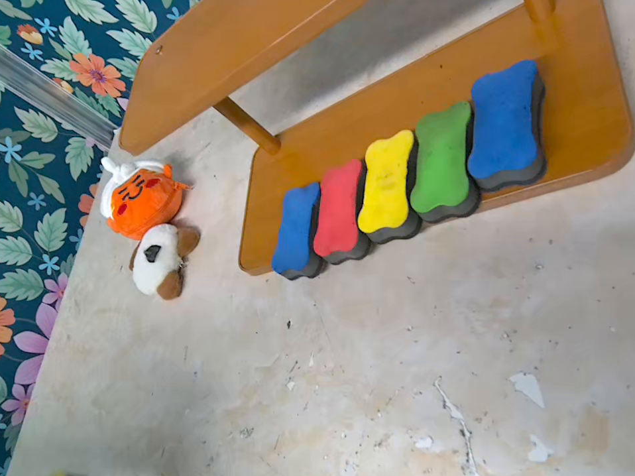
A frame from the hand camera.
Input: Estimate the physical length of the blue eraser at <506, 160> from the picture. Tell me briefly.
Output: close to 2.6 inches
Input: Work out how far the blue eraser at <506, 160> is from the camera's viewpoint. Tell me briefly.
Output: Estimated at 9.7 inches.
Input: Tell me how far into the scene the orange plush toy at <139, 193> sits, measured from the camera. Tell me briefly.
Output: 19.9 inches.
